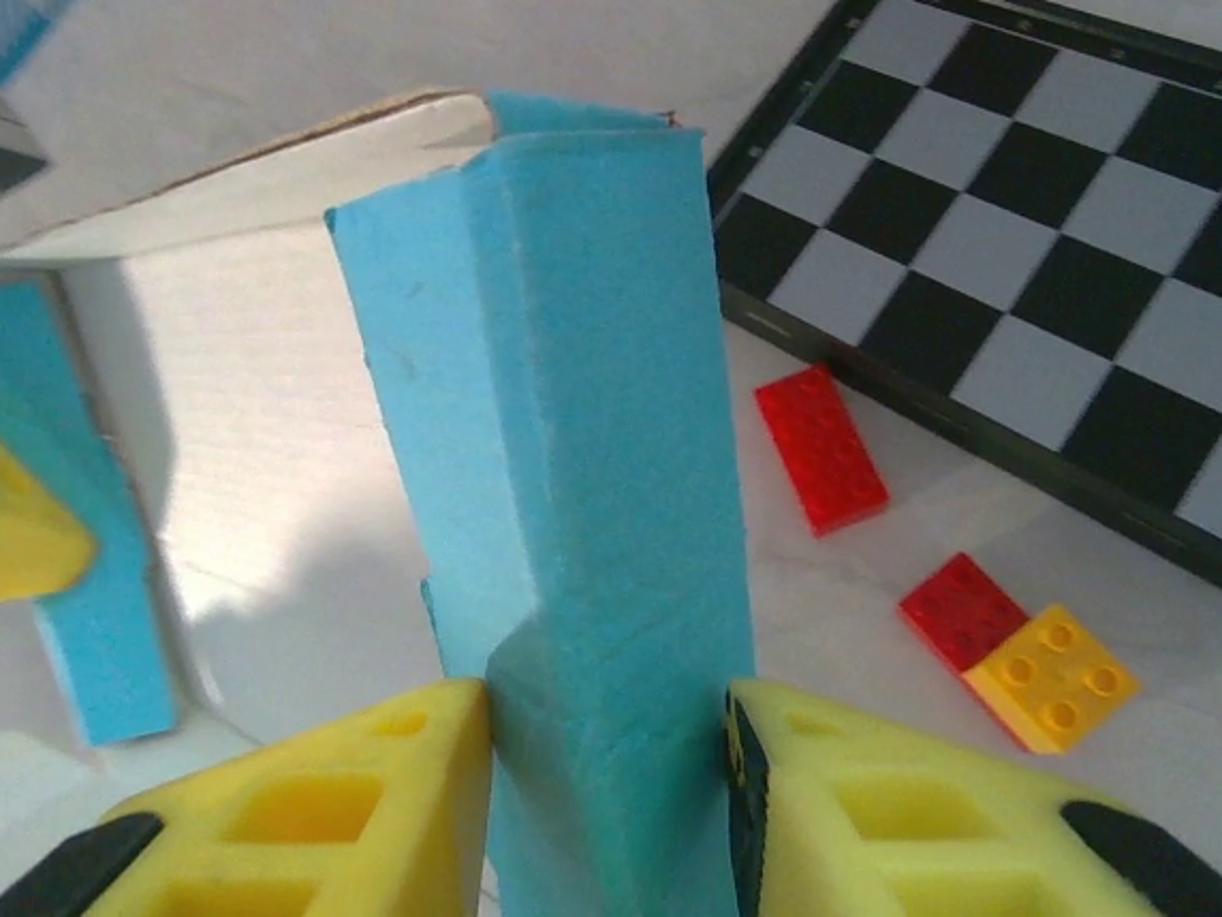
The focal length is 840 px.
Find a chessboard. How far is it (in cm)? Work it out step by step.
Pixel: (1000, 201)
Edge pixels: (967, 446), (1185, 44)
Size in pixels = √((1185 - 967)² + (446 - 44)²) = 457 px
Actual size ≈ 18.6 cm
Distance from the camera = focal length × actual size / size in pixels = 840 × 18.6 / 457 = 34.2 cm
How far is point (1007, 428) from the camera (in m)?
0.299
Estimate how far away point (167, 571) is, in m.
0.228
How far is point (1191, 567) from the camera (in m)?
0.296
